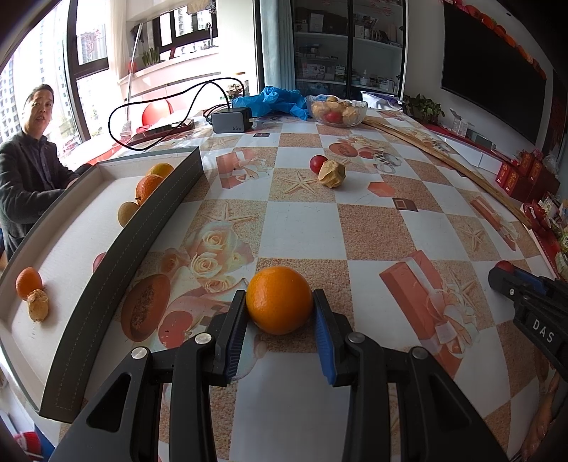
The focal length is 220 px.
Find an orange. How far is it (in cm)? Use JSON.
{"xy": [279, 294], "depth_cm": 9.8}
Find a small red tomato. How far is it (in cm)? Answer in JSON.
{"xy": [316, 161], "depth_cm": 21.5}
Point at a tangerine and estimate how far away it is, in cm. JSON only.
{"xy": [148, 183], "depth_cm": 16.3}
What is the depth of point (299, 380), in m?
0.094
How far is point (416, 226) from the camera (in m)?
0.168
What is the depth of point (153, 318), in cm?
11.7
